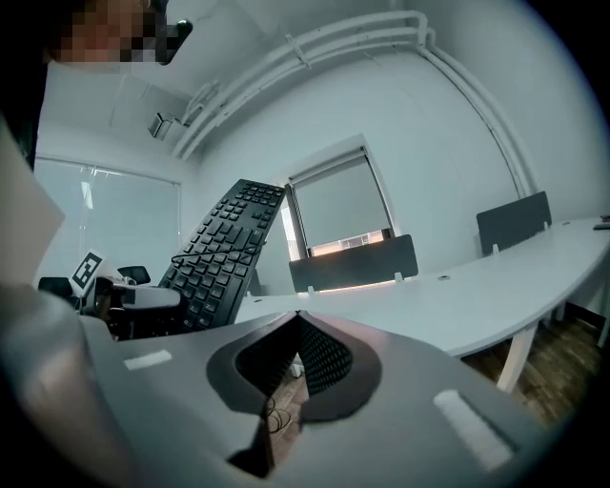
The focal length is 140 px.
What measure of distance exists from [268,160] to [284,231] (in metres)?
0.647

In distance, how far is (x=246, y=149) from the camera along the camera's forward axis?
130.1cm

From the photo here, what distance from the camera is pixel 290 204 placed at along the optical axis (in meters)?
1.306

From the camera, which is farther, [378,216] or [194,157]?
[194,157]

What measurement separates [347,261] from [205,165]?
87.87 inches

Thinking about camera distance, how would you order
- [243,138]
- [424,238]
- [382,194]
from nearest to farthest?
[424,238] → [382,194] → [243,138]

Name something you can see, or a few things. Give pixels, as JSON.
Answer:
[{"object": "keyboard", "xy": [224, 253]}]

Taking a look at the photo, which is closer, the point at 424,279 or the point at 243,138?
the point at 424,279

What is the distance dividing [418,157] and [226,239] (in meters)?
1.082

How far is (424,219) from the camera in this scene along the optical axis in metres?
0.679

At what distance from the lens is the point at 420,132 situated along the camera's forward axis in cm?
65.6

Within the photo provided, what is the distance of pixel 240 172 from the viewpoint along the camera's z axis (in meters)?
1.310

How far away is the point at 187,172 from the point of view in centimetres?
157.0

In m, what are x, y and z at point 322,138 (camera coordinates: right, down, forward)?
(0.133, -0.773, 0.942)

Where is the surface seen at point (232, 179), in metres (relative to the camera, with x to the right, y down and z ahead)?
(-0.769, -0.657, 1.364)

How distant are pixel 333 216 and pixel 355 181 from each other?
326 mm

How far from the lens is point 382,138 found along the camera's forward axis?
0.766 m

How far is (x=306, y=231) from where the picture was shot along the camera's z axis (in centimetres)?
120.3
